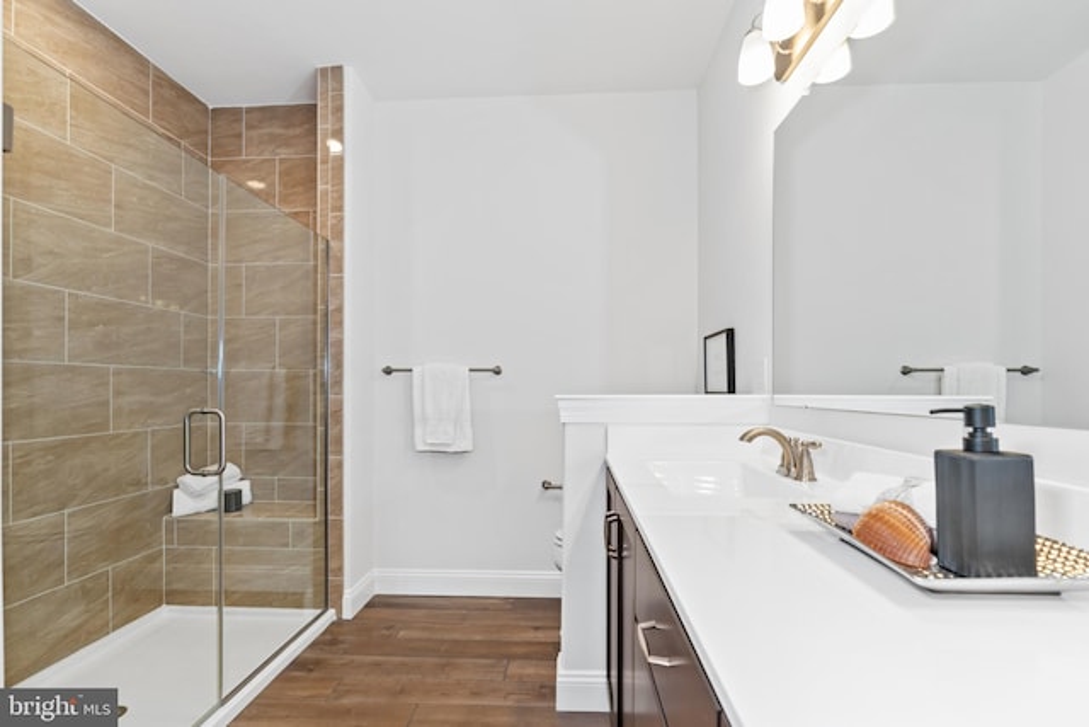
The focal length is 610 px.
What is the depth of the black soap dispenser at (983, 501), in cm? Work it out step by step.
Opposite edges: (981, 403), (987, 578)
True span ≈ 19.3 cm
Span in pixels = √((987 − 981)² + (578 − 403)²) = 175 px
Distance = focal length × true span / span in pixels = 610 × 19.3 / 175 = 67.3 cm
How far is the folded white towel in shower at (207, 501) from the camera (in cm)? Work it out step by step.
Opposite edges: (171, 503), (251, 493)
True span ≈ 27.1 cm
Span in pixels = √((251 − 171)² + (503 − 493)²) = 81 px
Distance = focal length × true span / span in pixels = 610 × 27.1 / 81 = 204.1 cm
